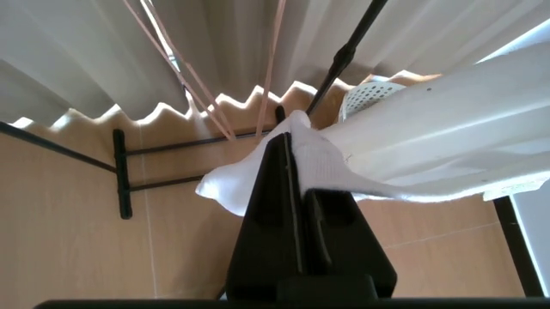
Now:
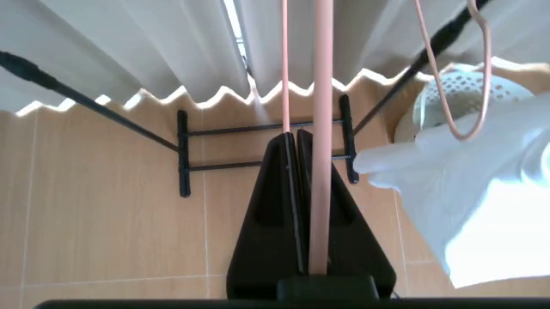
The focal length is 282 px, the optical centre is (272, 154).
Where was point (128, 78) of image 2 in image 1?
[54, 99]
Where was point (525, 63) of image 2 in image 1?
[427, 74]
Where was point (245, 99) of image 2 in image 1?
[184, 114]
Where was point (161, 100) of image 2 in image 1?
[94, 120]
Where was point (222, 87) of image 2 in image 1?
[159, 103]
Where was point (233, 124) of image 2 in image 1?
[173, 140]
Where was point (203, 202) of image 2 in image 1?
[146, 222]
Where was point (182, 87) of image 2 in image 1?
[116, 106]
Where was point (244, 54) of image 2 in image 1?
[178, 71]
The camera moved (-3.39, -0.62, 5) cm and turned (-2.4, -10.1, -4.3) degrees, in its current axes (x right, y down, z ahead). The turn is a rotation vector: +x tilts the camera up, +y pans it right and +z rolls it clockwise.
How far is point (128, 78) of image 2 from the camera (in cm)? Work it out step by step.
Match in image 1: (54, 99)
Lens distortion: small
Corrected for the turn = (54, 99) rotated by (2.4, 10.1, 4.3) degrees = (127, 80)
Disparity in y = 80 - 78 = 2 px, too small to triangulate
Depth by eye ≈ 121.6 cm
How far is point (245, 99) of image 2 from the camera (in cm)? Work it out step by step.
Match in image 1: (184, 114)
Lens distortion: small
Corrected for the turn = (184, 114) rotated by (2.4, 10.1, 4.3) degrees = (239, 99)
Disparity in x = 239 - 245 = -6 px, too small to triangulate
Depth by eye ≈ 135.2 cm
